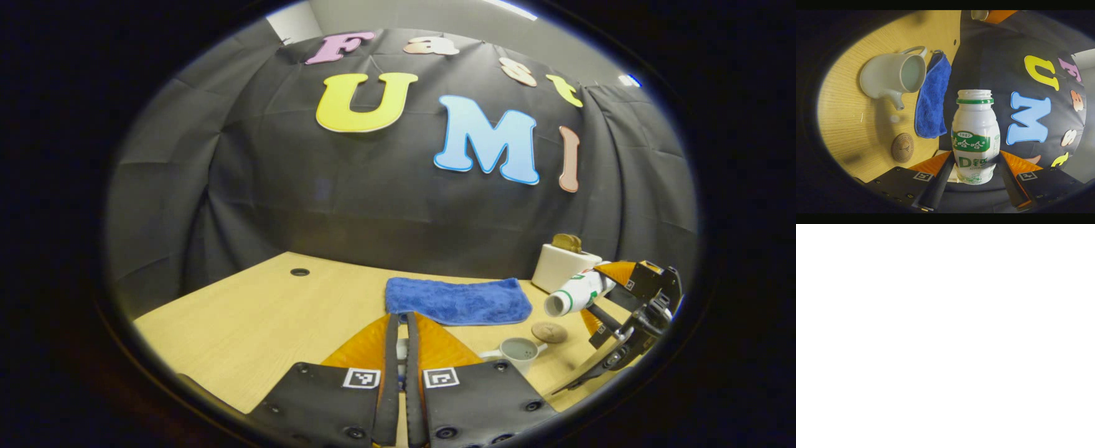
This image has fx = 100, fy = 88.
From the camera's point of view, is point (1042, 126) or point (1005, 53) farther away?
point (1005, 53)

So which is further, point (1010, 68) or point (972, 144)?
point (1010, 68)

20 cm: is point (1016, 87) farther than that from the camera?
Yes.

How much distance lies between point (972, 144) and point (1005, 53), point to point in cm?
67.3

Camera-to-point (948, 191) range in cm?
49.0

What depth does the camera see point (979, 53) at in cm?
48.0

